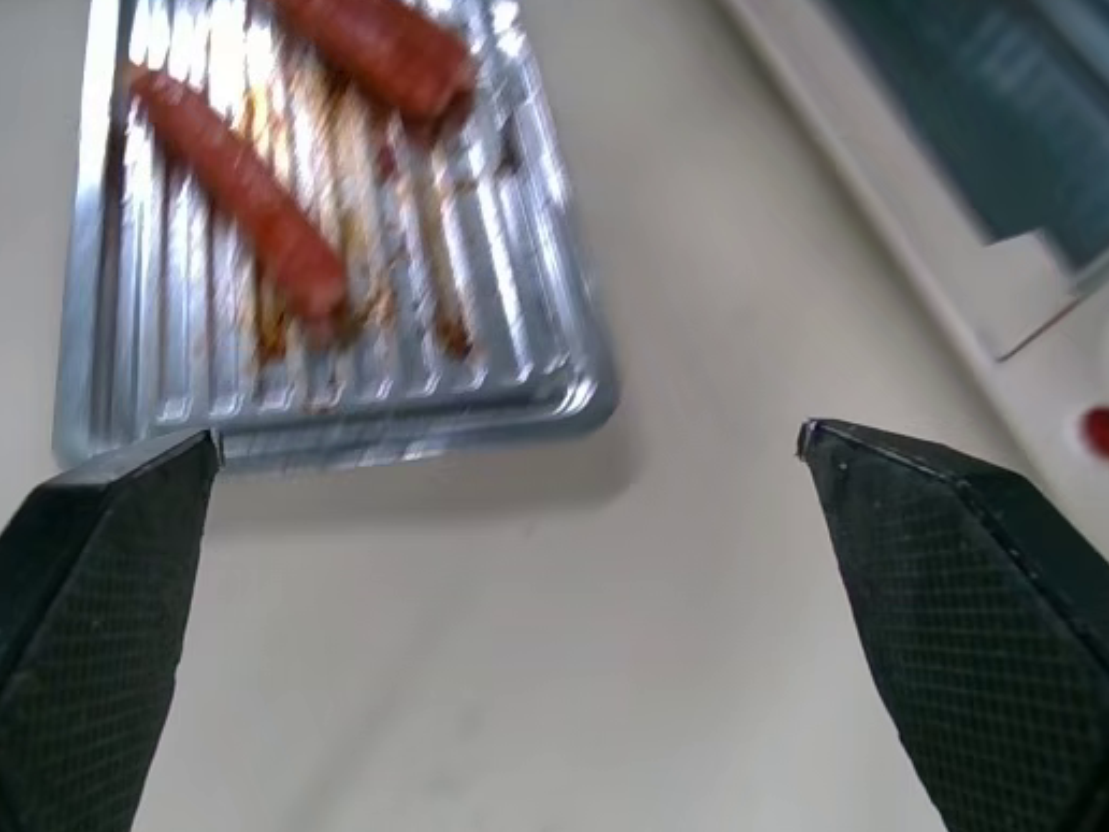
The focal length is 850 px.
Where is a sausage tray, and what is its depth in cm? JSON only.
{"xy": [476, 342], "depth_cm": 23.9}
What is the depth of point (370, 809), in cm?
18.4
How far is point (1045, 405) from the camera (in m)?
0.218
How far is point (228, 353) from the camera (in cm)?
22.4
